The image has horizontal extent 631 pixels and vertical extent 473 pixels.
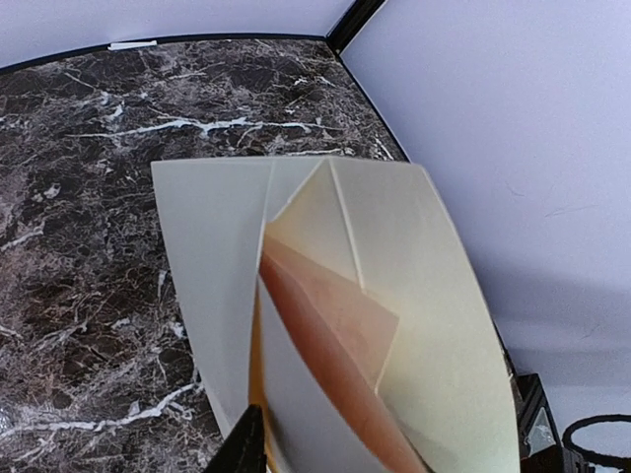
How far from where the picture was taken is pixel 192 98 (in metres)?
0.343

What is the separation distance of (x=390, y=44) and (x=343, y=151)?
10.21 inches

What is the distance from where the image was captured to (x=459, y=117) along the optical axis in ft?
1.544

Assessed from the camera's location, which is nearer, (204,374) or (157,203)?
(204,374)

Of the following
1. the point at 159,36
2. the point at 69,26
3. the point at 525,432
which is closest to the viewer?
the point at 69,26

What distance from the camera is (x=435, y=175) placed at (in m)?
0.540

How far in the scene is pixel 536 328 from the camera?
1.521 feet

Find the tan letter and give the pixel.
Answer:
(335,315)

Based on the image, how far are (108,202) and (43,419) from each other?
18.9 cm

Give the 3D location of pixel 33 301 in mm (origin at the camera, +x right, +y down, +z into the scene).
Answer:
(-214, 49, 201)

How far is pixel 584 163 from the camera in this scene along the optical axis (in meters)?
0.344

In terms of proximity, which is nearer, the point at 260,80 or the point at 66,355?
the point at 66,355

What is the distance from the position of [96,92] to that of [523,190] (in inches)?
22.34

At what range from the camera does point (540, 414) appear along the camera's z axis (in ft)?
1.473

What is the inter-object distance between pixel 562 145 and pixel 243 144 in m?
0.421

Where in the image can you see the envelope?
(434, 297)

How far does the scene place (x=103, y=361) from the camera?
0.215m

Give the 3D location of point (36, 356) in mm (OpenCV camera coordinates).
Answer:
(-205, 90, 189)

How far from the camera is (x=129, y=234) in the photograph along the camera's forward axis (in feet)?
0.858
